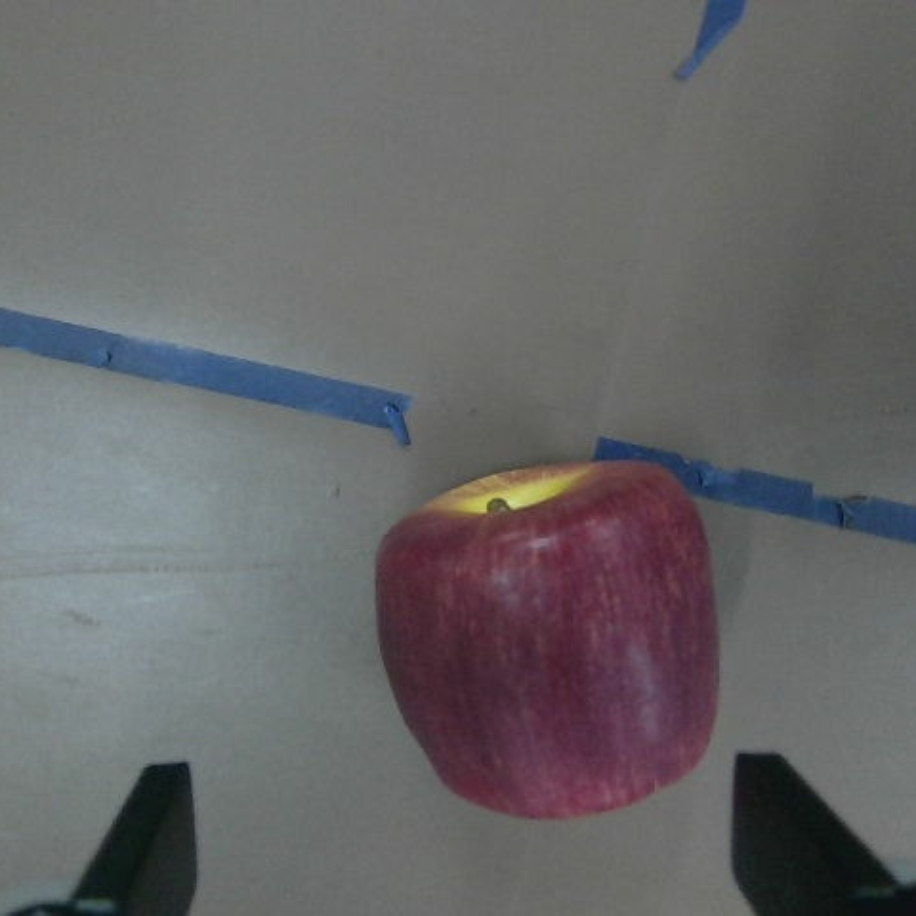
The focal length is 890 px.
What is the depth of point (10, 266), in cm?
23.3
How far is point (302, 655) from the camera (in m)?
0.24
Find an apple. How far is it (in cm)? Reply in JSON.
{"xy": [546, 592], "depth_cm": 16.7}
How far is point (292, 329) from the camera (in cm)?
23.3
